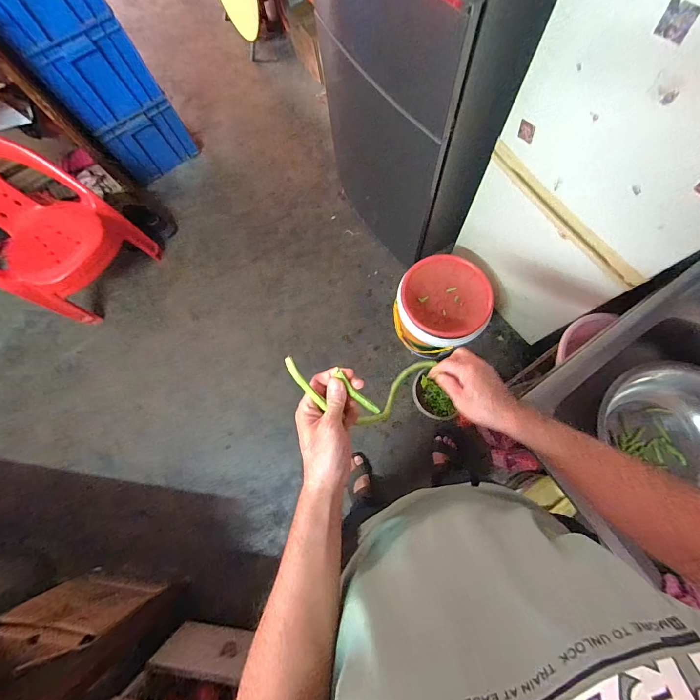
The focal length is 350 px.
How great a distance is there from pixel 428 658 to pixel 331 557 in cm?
17.7

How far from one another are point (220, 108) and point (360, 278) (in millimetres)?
1369

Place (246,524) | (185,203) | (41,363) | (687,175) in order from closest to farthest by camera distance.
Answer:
(687,175)
(246,524)
(41,363)
(185,203)

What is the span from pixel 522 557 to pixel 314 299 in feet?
4.683

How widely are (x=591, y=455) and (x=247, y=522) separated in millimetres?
1321

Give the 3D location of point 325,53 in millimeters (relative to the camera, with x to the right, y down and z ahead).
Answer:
(-83, -1075, 1176)

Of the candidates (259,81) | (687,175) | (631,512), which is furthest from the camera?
(259,81)

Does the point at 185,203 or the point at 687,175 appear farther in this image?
the point at 185,203

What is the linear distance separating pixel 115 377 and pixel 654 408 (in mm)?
1972

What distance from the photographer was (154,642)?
117.9 cm

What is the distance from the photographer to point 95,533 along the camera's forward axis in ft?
4.610

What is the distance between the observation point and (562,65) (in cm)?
61.9

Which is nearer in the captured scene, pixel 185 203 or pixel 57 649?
pixel 57 649

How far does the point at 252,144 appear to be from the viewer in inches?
72.95

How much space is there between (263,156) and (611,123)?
5.485 ft

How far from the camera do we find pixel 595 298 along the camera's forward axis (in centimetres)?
94.5

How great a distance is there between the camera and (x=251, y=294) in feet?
5.374

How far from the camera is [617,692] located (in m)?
0.172

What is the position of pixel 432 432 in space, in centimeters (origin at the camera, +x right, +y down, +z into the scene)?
(35.0, 33.2, 145.2)

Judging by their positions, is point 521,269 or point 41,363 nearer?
point 521,269

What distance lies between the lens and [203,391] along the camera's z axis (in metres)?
1.556

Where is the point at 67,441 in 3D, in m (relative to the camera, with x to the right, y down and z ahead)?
(-1.181, 0.372, 1.570)

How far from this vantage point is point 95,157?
1562 mm
